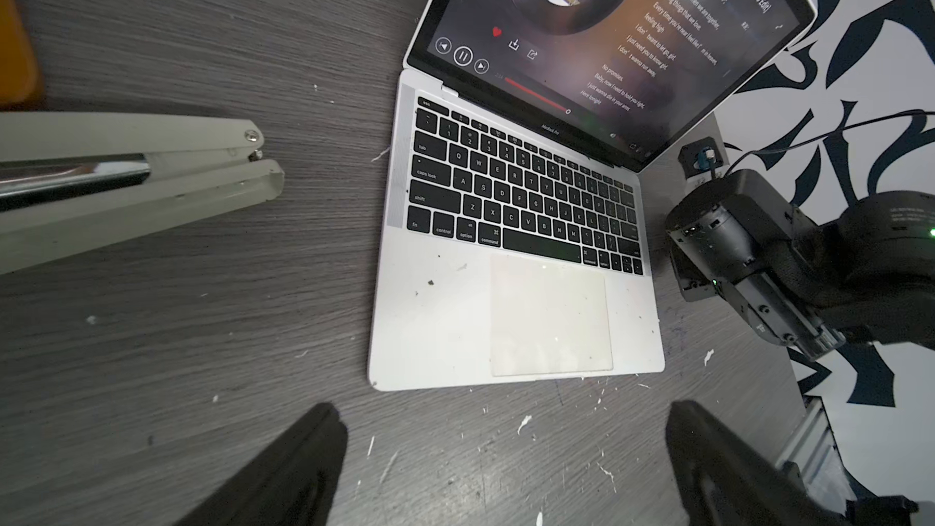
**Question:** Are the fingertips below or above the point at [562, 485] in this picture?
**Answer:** Above

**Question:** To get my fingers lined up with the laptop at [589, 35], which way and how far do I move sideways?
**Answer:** 7.0 cm right

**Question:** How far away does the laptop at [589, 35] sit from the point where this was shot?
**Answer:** Roughly 27.1 cm

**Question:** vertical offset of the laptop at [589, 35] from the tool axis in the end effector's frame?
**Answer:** 8.9 cm up

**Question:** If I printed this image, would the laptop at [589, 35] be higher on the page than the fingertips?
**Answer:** Yes

